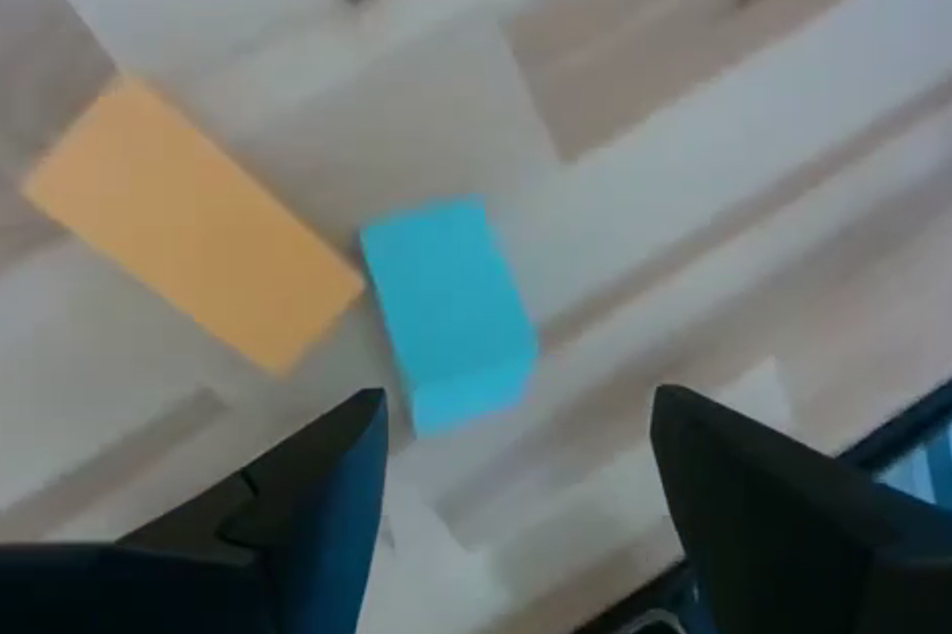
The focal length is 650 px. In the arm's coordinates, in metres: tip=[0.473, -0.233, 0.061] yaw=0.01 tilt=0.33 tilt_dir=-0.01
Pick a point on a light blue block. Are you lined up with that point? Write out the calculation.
Light blue block: pixel (463, 339)
Going straight down, the gripper lands at: (462, 349)
Offset right in the image ≈ 0.002 m
Offset up in the image ≈ 0.001 m
Image right, in the arm's axes = (cos(yaw), sin(yaw)) = (cos(0.01), sin(0.01)) = (1.000, 0.010)
Image up, in the arm's axes = (-sin(yaw), cos(yaw)) = (-0.010, 1.000)
Move = offset right × image right + offset up × image up = 0.002 × (1.000, 0.010) + 0.001 × (-0.010, 1.000) = (0.002, 0.001) m
Target = tip + move = (0.473, -0.233) + (0.002, 0.001) = (0.475, -0.232) m
Length of the move = √(0.002² + 0.001²) = 0.002 m
Lined up (within 0.02 m)? 0.002 < 0.02, so yes
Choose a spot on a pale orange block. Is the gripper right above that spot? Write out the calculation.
Pale orange block: pixel (137, 184)
Going straight down, the gripper lands at: (462, 349)
Offset right in the image ≈ -0.058 m
Offset up in the image ≈ 0.036 m
Image right, in the arm's axes = (cos(yaw), sin(yaw)) = (cos(0.01), sin(0.01)) = (1.000, 0.010)
Image up, in the arm's axes = (-sin(yaw), cos(yaw)) = (-0.010, 1.000)
Move = offset right × image right + offset up × image up = -0.058 × (1.000, 0.010) + 0.036 × (-0.010, 1.000) = (-0.058, 0.035) m
Target = tip + move = (0.473, -0.233) + (-0.058, 0.035) = (0.415, -0.198) m
Length of the move = √((-0.058)² + 0.035²) = 0.068 m
Lined up (within 0.02 m)? 0.068 ≥ 0.02, so no
